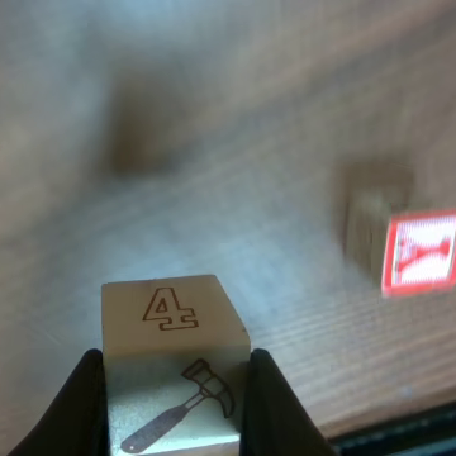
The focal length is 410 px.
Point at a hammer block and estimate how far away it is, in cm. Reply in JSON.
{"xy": [175, 333], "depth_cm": 8.8}
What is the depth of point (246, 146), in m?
0.160
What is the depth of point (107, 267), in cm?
17.5
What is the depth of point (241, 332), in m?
0.088
